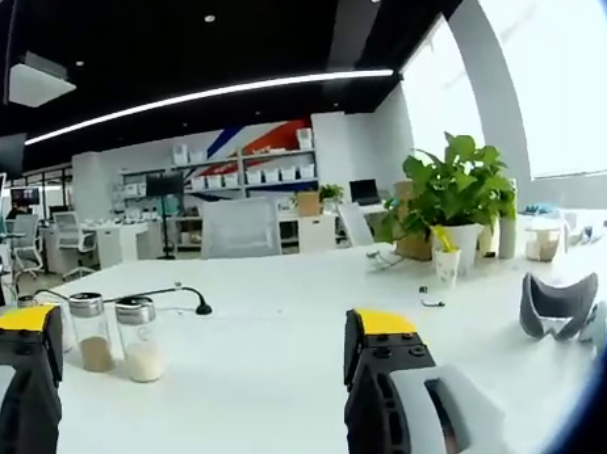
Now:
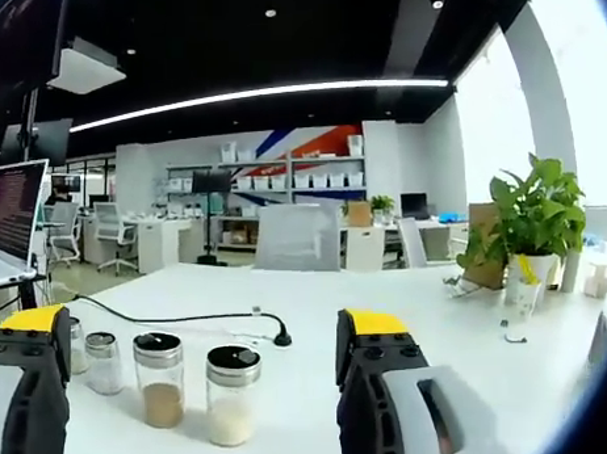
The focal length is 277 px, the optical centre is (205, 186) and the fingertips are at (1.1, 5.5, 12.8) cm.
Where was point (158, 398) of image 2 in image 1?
[93, 348]
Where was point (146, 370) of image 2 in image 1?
[78, 320]
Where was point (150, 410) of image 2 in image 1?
[87, 357]
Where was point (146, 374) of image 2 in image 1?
[81, 328]
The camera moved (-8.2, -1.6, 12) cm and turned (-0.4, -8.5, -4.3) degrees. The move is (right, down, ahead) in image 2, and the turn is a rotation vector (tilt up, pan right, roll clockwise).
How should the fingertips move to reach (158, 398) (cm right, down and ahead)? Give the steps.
In image 1: (93, 348)
Lens distortion: too large to triangulate
Depth ≈ 23.7 cm
Right of the camera ≈ -5.2 cm
Down from the camera ≈ 23.5 cm
From the fingertips = (right, down, depth) − fingertips = (-5.2, 23.5, 23.7) − (1.1, 5.5, 12.8) = (-6.3, 18.0, 10.9) cm
Between the fingers? no
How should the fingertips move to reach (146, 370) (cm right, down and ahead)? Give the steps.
In image 1: (78, 320)
Lens distortion: too large to triangulate
Depth ≈ 24.0 cm
Right of the camera ≈ -6.2 cm
Down from the camera ≈ 19.5 cm
From the fingertips = (right, down, depth) − fingertips = (-6.2, 19.5, 24.0) − (1.1, 5.5, 12.8) = (-7.3, 14.0, 11.2) cm
Between the fingers? no
